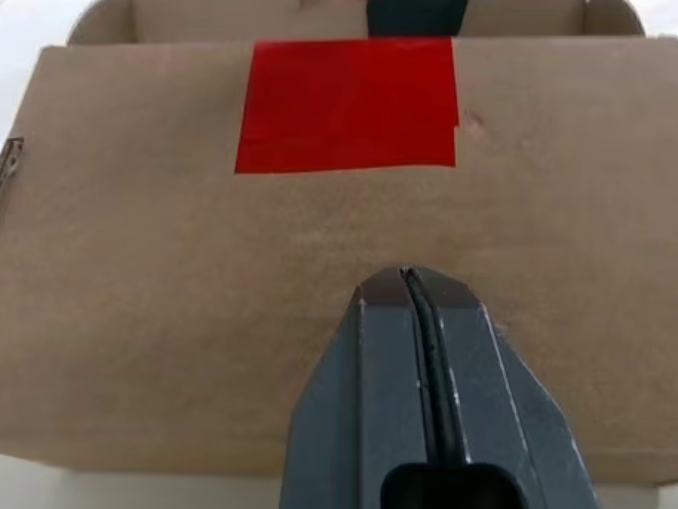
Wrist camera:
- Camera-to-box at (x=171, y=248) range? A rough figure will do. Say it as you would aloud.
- Eleven centimetres
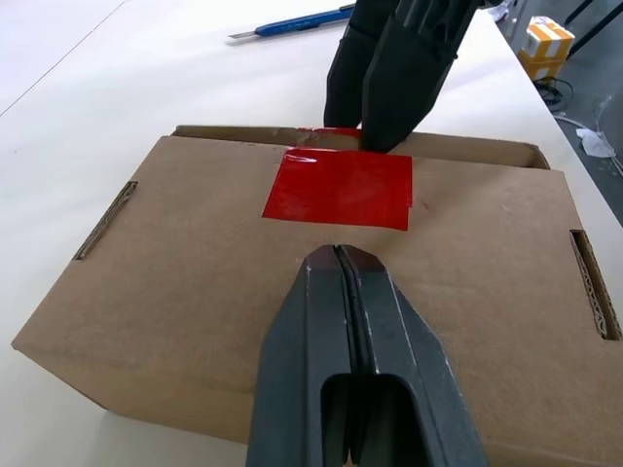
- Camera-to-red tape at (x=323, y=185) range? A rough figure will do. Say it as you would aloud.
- Thirteen centimetres
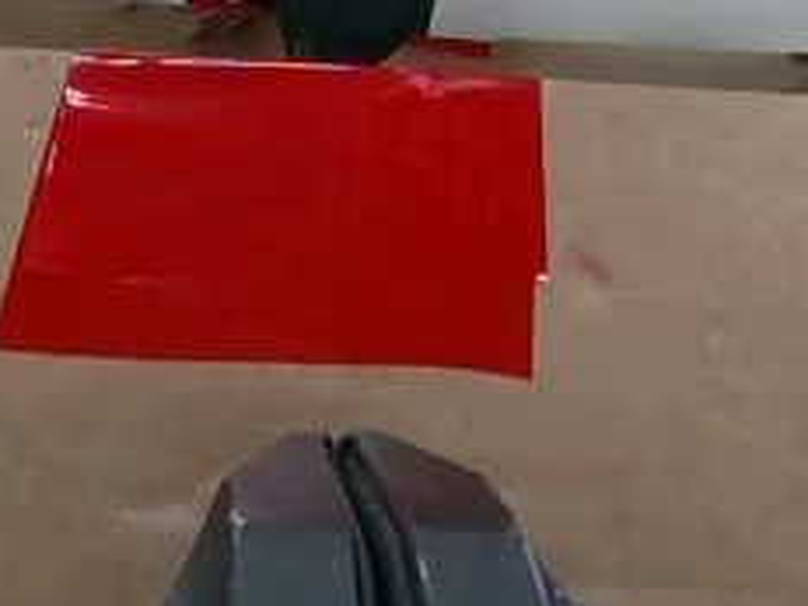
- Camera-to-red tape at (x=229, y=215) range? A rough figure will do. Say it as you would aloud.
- Twelve centimetres
